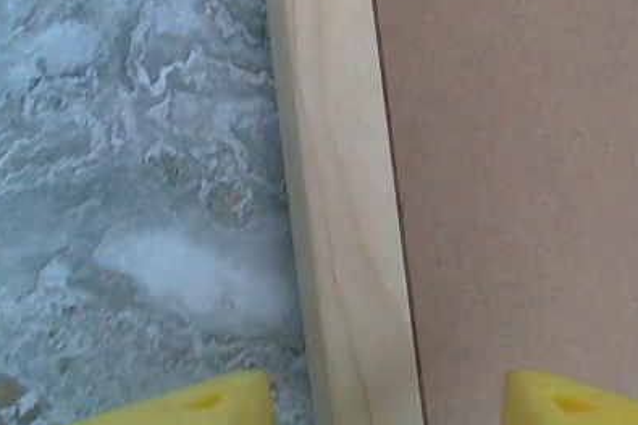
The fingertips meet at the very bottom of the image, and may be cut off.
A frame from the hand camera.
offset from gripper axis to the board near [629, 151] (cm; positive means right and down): (+5, -2)
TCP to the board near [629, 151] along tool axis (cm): 5
